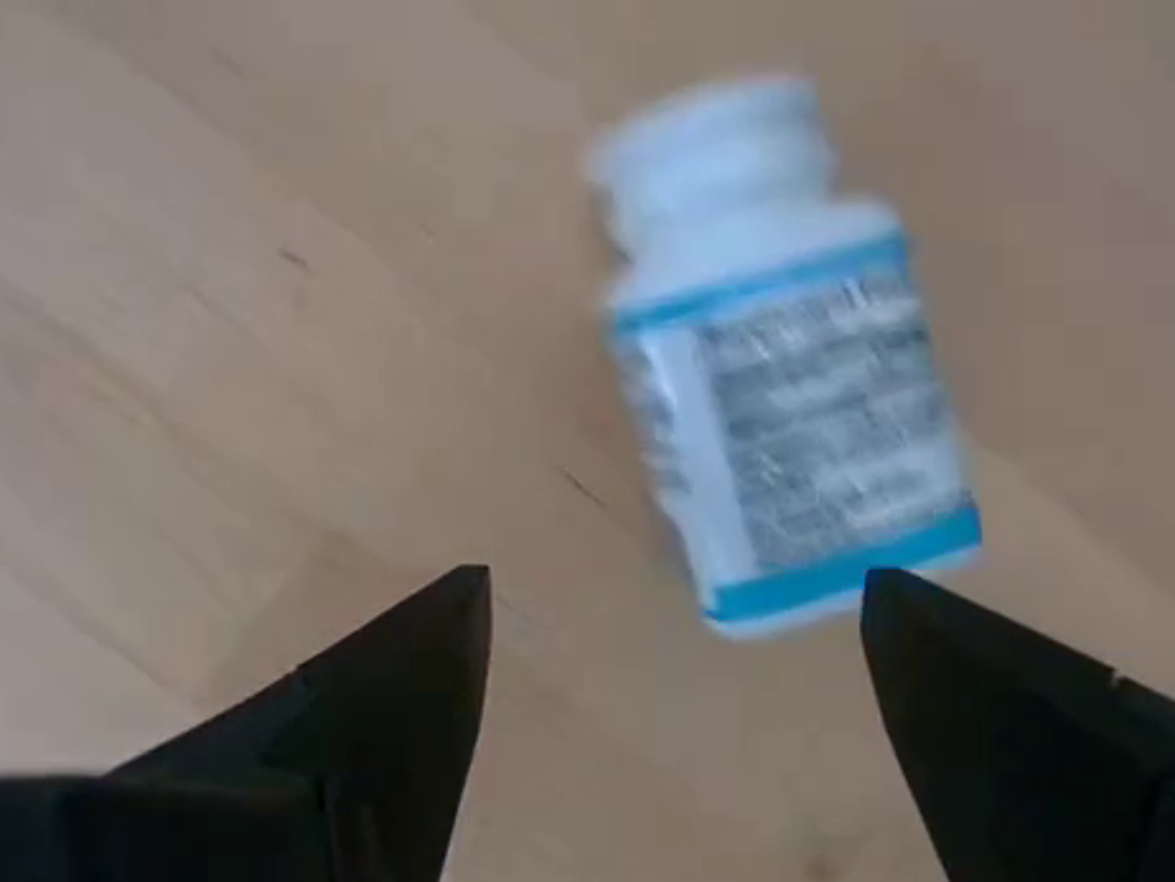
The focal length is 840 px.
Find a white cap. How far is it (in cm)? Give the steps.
Pixel: (726, 141)
Endpoints: (601, 187), (819, 118)
Size in the image = √((819 - 601)² + (187 - 118)²) = 229 px
Real size ≈ 4.1 cm
Depth = focal length × real size / size in the image = 840 × 4.1 / 229 = 15.0 cm
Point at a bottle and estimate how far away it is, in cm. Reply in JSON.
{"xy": [764, 326], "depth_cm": 13.4}
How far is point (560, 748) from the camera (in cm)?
17.1
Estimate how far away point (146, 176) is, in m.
0.155
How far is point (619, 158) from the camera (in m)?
0.149
